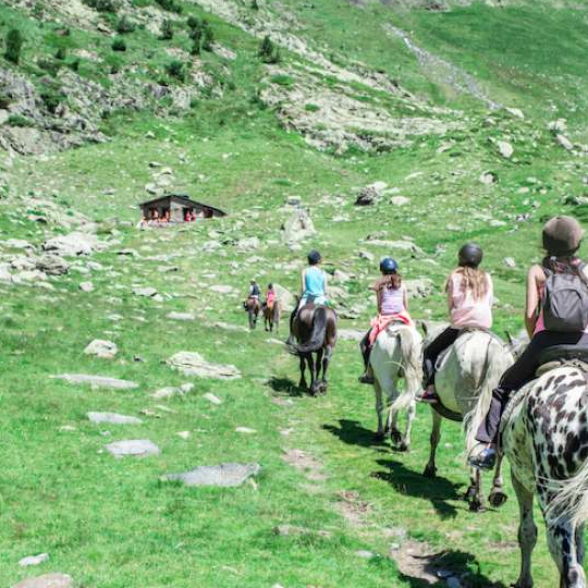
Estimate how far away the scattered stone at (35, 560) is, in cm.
717.6
